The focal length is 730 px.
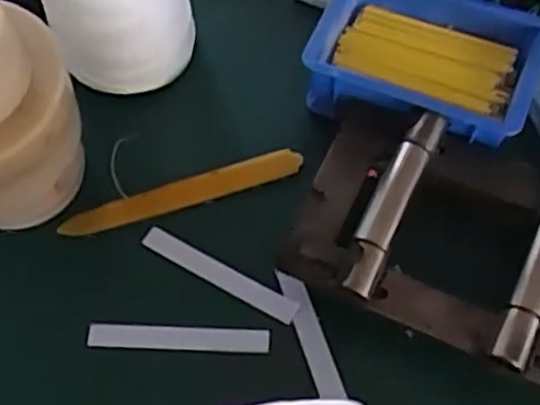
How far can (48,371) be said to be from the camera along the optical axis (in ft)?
1.54

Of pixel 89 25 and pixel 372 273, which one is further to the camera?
pixel 89 25

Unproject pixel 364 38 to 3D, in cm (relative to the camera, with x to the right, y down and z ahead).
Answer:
(6.7, -11.6, 52.1)

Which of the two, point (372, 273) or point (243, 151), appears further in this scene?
point (243, 151)

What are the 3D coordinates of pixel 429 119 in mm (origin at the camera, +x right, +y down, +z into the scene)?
(100, -52, 456)

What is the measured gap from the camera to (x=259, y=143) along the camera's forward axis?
1.683 ft

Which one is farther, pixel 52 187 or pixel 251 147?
pixel 251 147

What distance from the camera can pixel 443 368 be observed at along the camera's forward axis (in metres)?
0.45

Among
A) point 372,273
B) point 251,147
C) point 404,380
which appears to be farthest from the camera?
point 251,147

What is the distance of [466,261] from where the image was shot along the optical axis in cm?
47.5

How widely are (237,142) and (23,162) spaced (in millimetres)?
152

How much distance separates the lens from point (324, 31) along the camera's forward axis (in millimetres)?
498

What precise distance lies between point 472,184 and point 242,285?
0.525 feet

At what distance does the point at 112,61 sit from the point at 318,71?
0.14 m

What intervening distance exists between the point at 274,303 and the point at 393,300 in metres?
0.08

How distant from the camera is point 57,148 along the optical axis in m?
0.43

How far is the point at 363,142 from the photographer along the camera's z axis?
0.47 metres

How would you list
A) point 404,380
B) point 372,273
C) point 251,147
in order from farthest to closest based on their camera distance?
point 251,147 → point 404,380 → point 372,273

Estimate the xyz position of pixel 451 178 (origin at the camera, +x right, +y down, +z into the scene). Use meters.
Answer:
(0.116, -0.015, 0.463)

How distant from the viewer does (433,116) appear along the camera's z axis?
0.46m

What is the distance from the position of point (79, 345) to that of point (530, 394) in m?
0.29

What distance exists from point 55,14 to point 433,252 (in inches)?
11.23

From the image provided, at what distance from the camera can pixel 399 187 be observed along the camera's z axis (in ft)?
1.42
